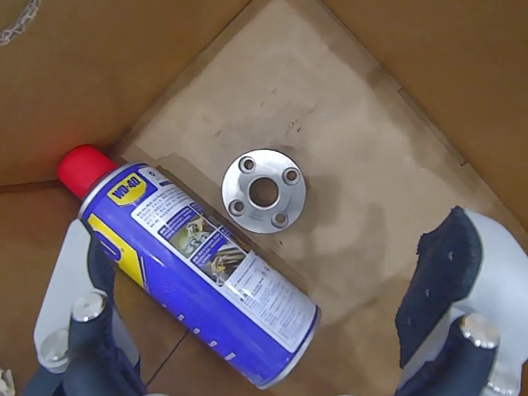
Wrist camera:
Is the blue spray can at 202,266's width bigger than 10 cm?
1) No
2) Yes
1

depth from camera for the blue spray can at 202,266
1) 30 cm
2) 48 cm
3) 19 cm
3

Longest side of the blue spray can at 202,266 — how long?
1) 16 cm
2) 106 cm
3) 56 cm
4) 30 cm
1

